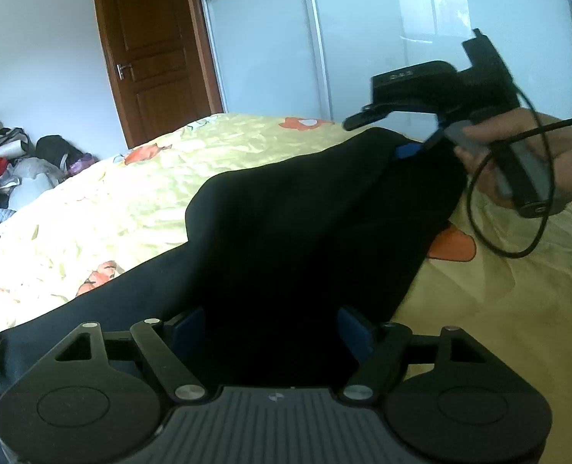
Prompt: Compared to the bedspread near [124, 200], how much farther from the lens is the spot at pixel [178, 57]?
Response: about 168.0 centimetres

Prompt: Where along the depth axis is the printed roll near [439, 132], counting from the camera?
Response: not visible

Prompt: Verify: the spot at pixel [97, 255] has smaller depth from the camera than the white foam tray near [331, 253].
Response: not found

Prompt: What's the camera depth reading for the spot at pixel [55, 233]?
Response: about 29.3 centimetres

